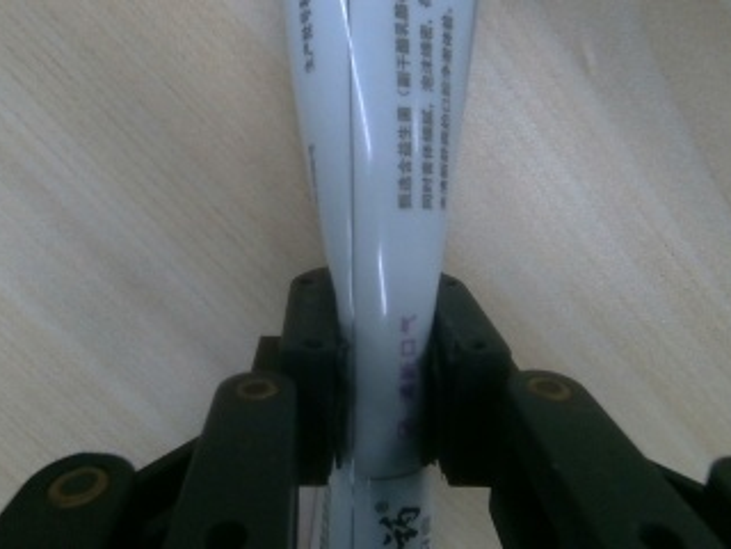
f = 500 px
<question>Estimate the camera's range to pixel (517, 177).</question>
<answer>113 mm</answer>
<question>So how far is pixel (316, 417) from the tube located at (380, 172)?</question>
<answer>38 mm</answer>
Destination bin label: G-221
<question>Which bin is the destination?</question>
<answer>Bin G-221</answer>
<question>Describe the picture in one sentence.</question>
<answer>A black two-fingered gripper holds a shiny, pale tube printed with Chinese text above a light surface with a streaky grain.</answer>
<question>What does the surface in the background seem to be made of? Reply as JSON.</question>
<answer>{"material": "wood"}</answer>
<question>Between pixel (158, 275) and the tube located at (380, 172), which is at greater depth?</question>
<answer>pixel (158, 275)</answer>
